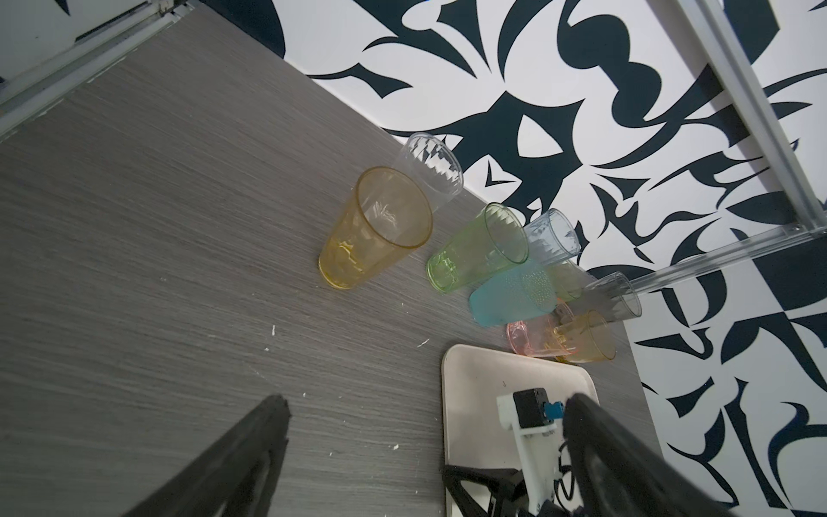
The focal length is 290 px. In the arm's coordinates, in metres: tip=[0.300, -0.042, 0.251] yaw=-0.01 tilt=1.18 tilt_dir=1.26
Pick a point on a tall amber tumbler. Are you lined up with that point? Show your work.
Tall amber tumbler: at (351, 255)
Where the gripper would land if lowered vertically: (264, 445)
Error right in the image ≈ 0.021 m
Error up in the image ≈ 0.145 m
Image right, in the arm's axes = (cos(yaw), sin(yaw)) = (cos(-0.01), sin(-0.01)) = (1.000, -0.010)
Image up, in the arm's axes = (-sin(yaw), cos(yaw)) = (0.010, 1.000)
Move = error right × image right + error up × image up = 0.021 × (1.000, -0.010) + 0.145 × (0.010, 1.000) = (0.022, 0.145) m
Goal = tip + move = (0.300, -0.042) + (0.022, 0.145) = (0.322, 0.103) m
Distance to move = √(0.022² + 0.145²) = 0.147 m
Lined up (within 0.02 m)? 0.147 ≥ 0.02, so no
